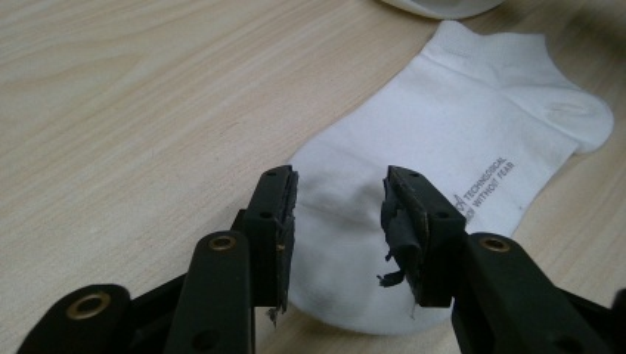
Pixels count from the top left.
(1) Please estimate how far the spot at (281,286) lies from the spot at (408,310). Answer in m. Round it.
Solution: It's about 0.06 metres.
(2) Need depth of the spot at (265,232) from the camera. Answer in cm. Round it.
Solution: I'd say 7 centimetres.
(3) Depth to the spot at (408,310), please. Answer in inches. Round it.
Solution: Around 4 inches.
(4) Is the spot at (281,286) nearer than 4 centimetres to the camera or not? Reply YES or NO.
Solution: NO
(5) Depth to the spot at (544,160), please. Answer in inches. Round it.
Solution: Approximately 6 inches.
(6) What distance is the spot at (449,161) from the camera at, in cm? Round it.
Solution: The camera is 14 centimetres from the spot at (449,161).
